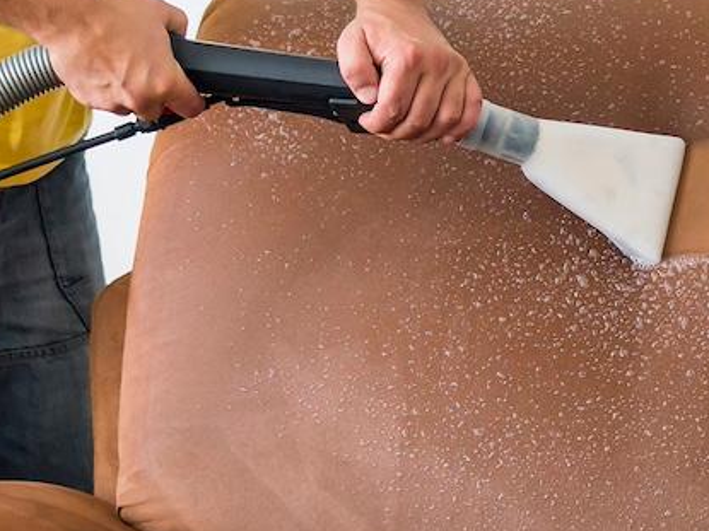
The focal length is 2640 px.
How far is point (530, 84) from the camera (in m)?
1.96
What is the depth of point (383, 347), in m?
1.89
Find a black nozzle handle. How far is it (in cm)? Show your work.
Location: (269, 81)
Edges: (171, 55), (371, 106)
Size in pixels = sqrt((371 - 171)**2 + (106 - 55)**2) = 206 px
True size ~ 13.7 cm
Distance from the camera = focal length * true size / size in pixels = 2640 * 13.7 / 206 = 175.6 cm
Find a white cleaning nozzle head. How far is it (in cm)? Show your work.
Location: (593, 173)
Edges: (480, 118), (668, 210)
Size in pixels = sqrt((668 - 480)**2 + (210 - 118)**2) = 209 px
True size ~ 14.9 cm
Distance from the camera = focal length * true size / size in pixels = 2640 * 14.9 / 209 = 188.2 cm
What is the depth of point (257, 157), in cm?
195.5
